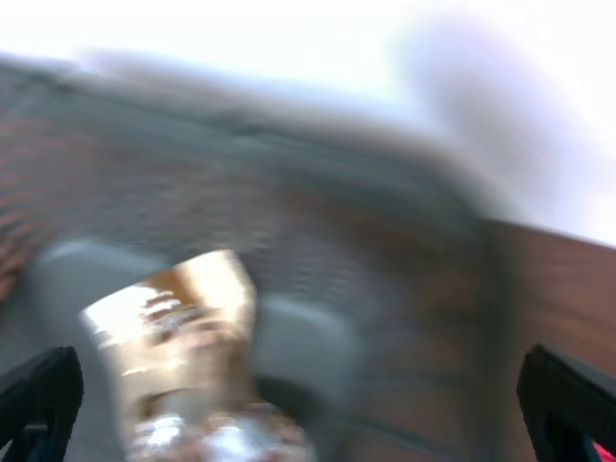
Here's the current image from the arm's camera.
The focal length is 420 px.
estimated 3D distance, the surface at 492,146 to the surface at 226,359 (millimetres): 319
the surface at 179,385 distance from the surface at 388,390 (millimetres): 209
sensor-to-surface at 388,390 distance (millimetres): 430
